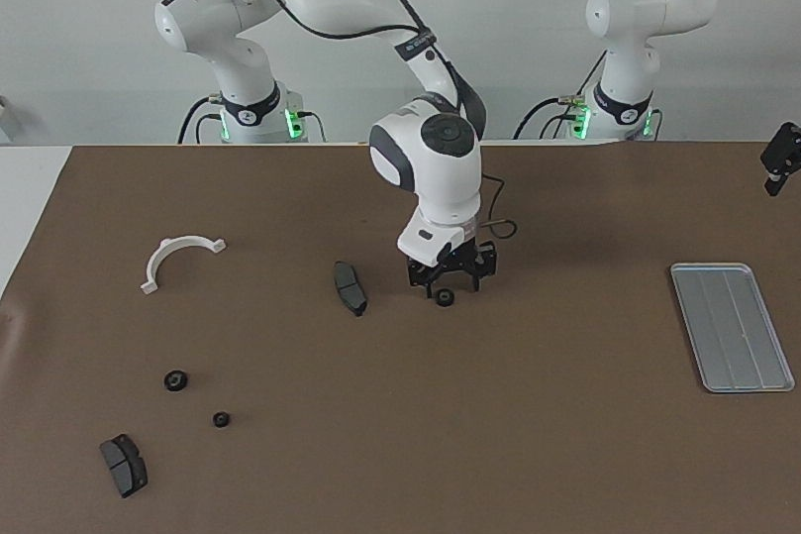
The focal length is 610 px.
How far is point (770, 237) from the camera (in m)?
1.11
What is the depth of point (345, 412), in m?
0.91
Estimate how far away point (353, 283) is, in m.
1.03
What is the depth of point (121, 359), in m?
0.95
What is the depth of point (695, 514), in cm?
83.0
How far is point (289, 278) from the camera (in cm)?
104.4
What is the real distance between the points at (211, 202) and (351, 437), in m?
0.54
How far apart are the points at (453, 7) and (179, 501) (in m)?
1.40
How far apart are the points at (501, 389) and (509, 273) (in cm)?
21.8
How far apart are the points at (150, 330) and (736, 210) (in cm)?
106.0
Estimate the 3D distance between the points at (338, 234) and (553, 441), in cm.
52.0
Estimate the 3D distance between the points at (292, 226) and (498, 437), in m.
0.53
